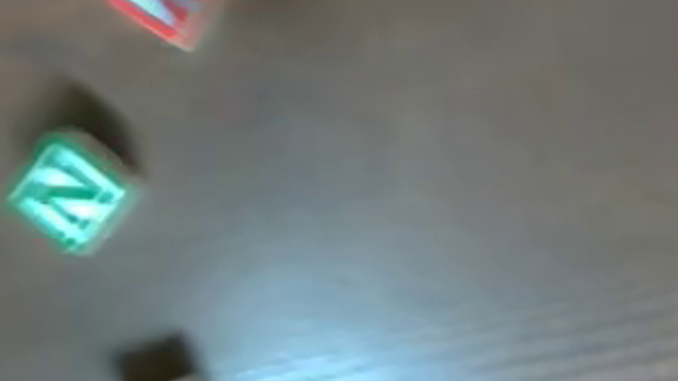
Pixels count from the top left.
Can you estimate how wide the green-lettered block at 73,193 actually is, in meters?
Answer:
0.032 m
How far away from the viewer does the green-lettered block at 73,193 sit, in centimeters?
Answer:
23.5 cm
